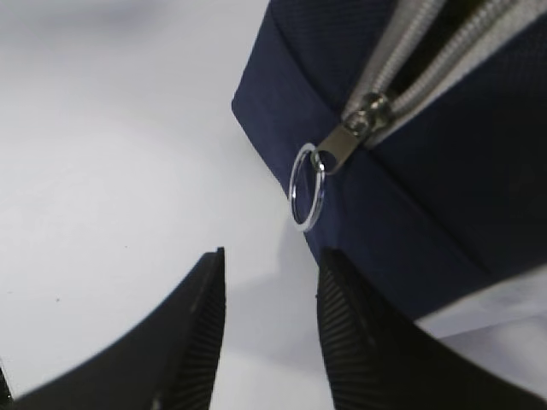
Which has the lower depth value, point (202, 129) or point (397, 84)?
=> Point (397, 84).
Would point (216, 30) be farther from the viewpoint than point (45, 302)? Reply YES or NO.
=> YES.
Based on this photo, what's the distance between point (202, 129) and point (339, 35)?
=> 0.139 meters.
How do point (32, 327) and point (339, 35) compare, which is closer to the camera?
=> Point (339, 35).
Estimate how far from the lens point (197, 222) is.
=> 0.211 meters.
How far is point (45, 302) from point (197, 222)?
=> 0.074 meters.
